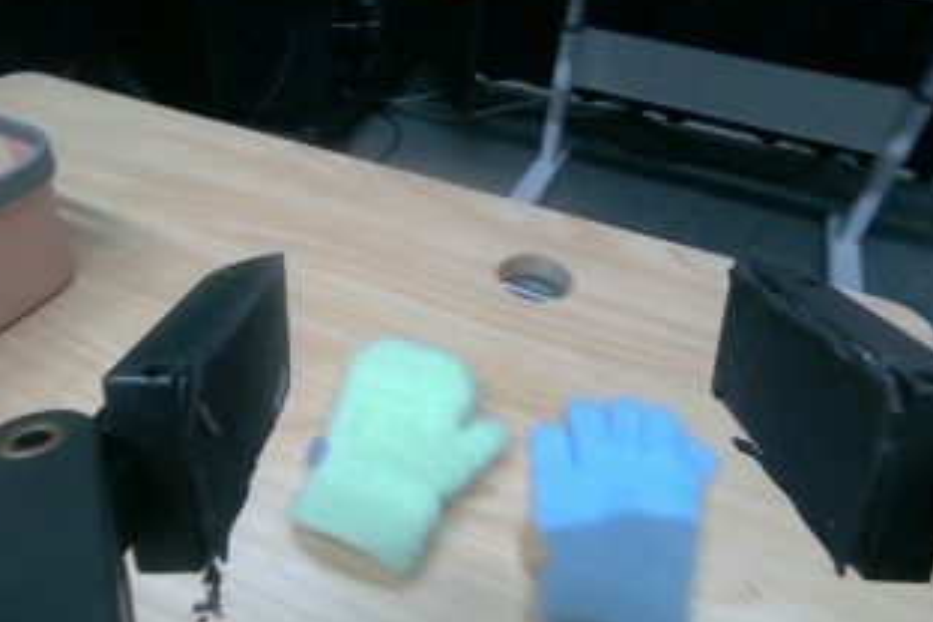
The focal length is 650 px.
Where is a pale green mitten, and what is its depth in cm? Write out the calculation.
Location: (396, 450)
Endpoints: (354, 549), (450, 357)
Size in the image = sqrt((450 - 354)**2 + (549 - 357)**2) = 215 px
Physical size ~ 10.3 cm
Distance from the camera = focal length * physical size / size in the image = 650 * 10.3 / 215 = 31.1 cm
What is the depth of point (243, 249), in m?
0.43
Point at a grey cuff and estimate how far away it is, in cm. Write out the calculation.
Location: (617, 575)
Endpoints: (542, 571), (692, 571)
Size in the image = 692 - 542 = 150 px
Physical size ~ 6.1 cm
Distance from the camera = focal length * physical size / size in the image = 650 * 6.1 / 150 = 26.4 cm
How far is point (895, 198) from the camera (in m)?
1.79
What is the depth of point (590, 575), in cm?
25.6
